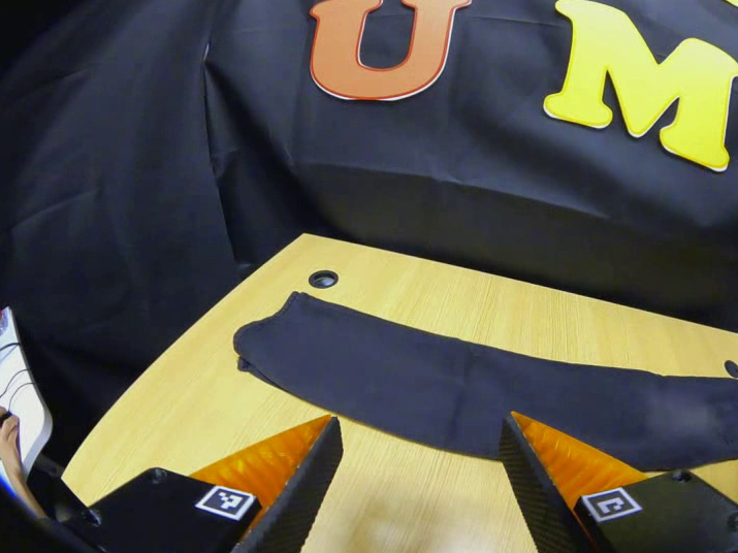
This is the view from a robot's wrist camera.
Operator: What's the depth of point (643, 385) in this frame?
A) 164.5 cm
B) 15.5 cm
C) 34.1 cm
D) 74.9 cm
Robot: C
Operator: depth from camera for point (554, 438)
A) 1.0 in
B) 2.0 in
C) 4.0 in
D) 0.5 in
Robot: C
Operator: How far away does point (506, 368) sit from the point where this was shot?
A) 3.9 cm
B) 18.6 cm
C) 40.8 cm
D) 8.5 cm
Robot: C
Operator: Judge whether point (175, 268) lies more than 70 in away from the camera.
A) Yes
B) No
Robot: B
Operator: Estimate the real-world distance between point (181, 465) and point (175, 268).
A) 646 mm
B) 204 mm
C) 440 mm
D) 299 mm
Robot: A
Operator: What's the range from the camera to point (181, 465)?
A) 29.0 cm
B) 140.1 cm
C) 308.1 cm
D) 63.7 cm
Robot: A
